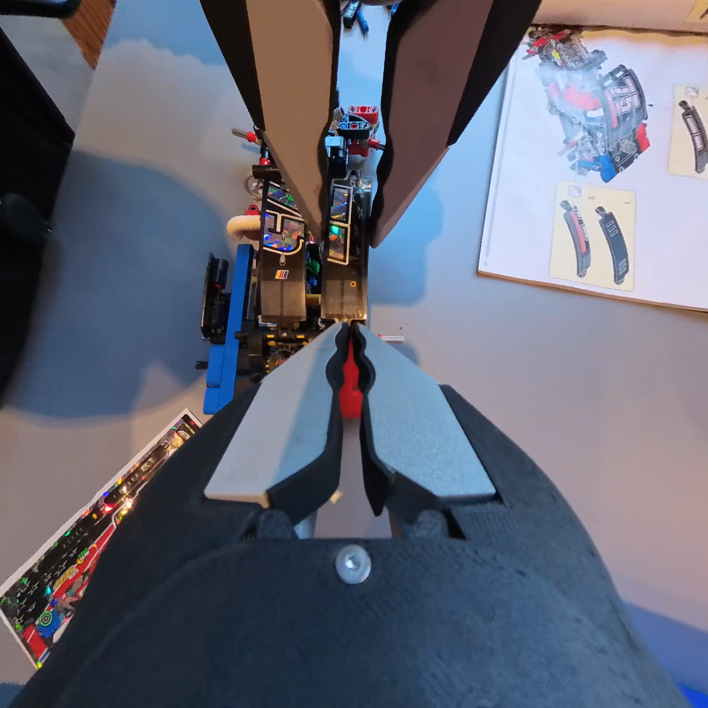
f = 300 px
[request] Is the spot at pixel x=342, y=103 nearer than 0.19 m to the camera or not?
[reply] no
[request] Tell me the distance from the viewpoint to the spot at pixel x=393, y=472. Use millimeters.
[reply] 69 mm
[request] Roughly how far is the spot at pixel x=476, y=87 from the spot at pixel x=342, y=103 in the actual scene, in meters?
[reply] 0.213 m
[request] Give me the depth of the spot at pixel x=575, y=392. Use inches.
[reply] 8.0 in
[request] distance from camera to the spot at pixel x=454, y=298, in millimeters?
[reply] 222 mm
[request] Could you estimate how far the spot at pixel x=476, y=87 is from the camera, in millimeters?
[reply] 102 mm
